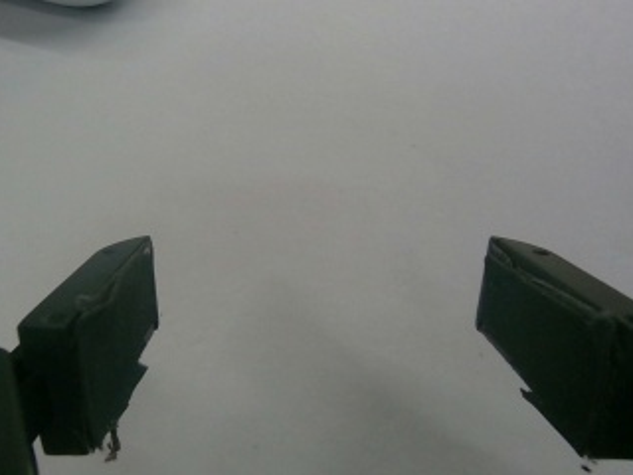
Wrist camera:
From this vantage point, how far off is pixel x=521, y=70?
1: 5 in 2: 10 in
2
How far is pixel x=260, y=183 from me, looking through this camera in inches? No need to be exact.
7 in
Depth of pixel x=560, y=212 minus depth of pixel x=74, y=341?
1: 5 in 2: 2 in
1
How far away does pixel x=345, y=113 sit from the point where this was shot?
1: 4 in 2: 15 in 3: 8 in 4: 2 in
3
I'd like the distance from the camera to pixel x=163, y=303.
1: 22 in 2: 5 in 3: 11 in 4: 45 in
2
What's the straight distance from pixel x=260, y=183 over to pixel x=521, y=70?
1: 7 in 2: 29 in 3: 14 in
1
